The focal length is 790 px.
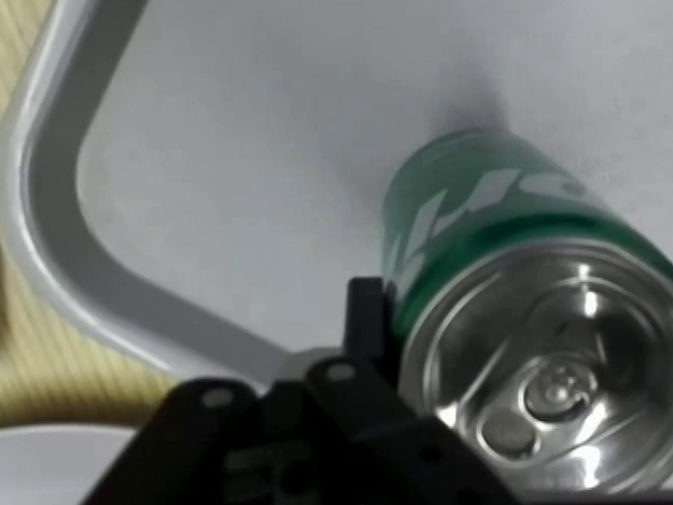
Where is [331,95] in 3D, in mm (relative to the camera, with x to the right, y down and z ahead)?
(-1, -50, 248)

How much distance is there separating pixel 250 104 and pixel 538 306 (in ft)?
0.469

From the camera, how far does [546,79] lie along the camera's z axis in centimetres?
24.3

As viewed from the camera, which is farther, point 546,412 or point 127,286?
point 127,286

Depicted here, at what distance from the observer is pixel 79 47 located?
0.237 m

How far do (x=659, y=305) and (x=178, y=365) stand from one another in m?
0.169

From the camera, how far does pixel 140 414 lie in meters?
0.291

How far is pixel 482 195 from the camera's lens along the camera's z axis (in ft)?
0.513

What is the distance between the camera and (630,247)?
13.3 cm

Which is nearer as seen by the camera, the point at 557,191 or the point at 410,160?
the point at 557,191

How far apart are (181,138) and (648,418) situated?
0.171 meters

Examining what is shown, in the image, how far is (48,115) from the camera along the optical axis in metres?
0.245

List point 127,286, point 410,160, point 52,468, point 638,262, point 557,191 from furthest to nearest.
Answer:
point 52,468, point 127,286, point 410,160, point 557,191, point 638,262

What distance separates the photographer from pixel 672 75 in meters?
0.241

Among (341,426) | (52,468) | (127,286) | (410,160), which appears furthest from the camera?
(52,468)

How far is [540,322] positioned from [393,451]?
49 millimetres

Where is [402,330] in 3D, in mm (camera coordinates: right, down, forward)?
(12, 14, 138)

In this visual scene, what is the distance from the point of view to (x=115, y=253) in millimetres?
269

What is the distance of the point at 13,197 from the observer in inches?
9.87

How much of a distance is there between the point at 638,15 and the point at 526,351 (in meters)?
0.146

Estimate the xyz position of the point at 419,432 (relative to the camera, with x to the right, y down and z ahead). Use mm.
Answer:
(11, 23, 102)

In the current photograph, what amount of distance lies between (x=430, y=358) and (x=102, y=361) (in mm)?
180

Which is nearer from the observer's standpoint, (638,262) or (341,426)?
(341,426)
